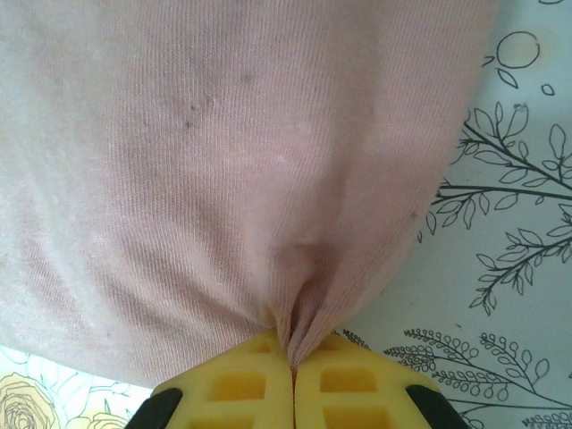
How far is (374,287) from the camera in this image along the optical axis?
0.089 metres

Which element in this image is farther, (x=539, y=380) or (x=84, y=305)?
(x=84, y=305)

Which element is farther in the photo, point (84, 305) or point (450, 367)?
point (84, 305)

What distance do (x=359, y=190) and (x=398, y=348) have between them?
0.043 m

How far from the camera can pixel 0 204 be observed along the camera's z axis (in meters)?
0.120

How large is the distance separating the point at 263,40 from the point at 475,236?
2.91 inches

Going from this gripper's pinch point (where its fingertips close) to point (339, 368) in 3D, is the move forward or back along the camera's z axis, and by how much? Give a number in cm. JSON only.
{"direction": "back", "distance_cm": 2.2}

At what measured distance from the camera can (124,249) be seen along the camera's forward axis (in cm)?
10.3

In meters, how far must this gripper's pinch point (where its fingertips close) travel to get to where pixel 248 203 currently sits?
0.041

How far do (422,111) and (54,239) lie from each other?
0.390 feet

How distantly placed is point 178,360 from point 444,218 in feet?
0.282

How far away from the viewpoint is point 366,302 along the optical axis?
0.298 feet

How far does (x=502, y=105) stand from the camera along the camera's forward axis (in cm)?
8.4

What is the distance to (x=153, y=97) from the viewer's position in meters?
0.099

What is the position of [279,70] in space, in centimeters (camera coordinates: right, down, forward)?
(-0.2, -3.8, 9.1)

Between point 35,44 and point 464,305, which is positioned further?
point 35,44

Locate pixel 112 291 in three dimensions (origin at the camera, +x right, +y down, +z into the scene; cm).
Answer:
(-5.4, 2.4, 10.6)

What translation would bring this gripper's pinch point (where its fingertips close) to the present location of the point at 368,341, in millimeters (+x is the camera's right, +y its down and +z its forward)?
(21, -1, 1)

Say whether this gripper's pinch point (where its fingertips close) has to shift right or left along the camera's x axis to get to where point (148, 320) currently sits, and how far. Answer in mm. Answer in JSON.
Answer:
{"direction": "left", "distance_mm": 43}

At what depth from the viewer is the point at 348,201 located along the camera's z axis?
9.1 centimetres

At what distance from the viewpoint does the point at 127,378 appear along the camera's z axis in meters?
0.113

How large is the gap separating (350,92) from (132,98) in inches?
2.46

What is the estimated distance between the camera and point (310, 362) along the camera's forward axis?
2.86 inches

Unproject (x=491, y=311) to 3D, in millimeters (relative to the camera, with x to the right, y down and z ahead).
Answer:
(51, 24, 86)

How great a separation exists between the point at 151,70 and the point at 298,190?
55mm
